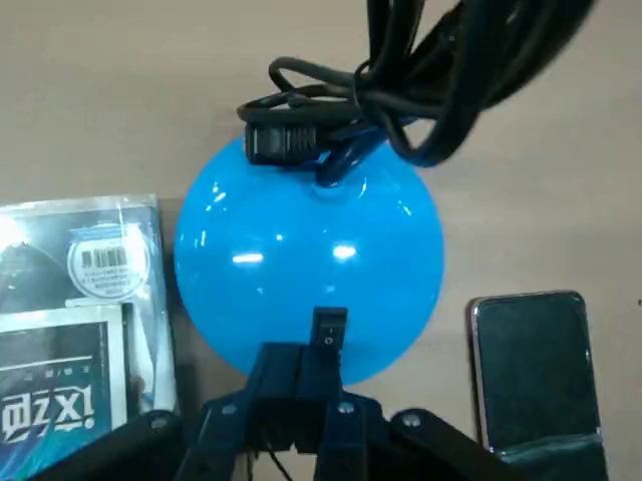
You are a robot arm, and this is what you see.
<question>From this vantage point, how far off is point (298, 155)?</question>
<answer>Roughly 14.4cm.</answer>
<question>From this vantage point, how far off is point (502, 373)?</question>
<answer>Roughly 21.4cm.</answer>
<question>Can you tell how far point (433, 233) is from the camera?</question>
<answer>Roughly 20.9cm.</answer>
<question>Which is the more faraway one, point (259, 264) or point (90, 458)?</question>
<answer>Point (259, 264).</answer>
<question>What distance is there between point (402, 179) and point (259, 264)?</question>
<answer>Roughly 8.7cm.</answer>
